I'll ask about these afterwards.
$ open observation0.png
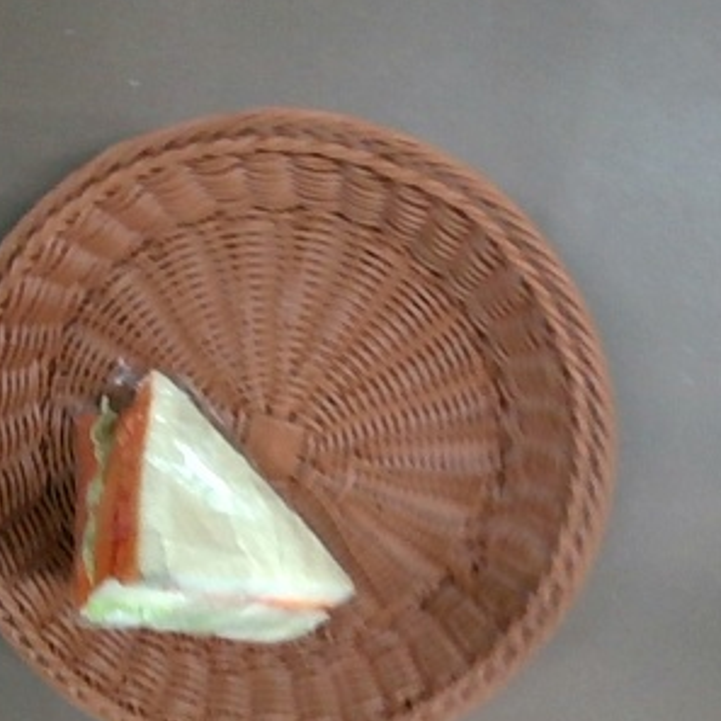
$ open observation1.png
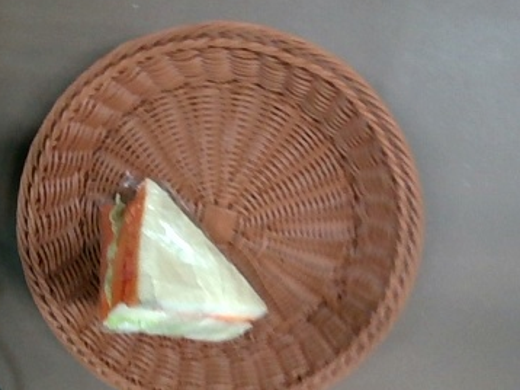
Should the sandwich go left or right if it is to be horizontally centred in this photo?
Right.
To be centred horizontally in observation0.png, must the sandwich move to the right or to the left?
Right.
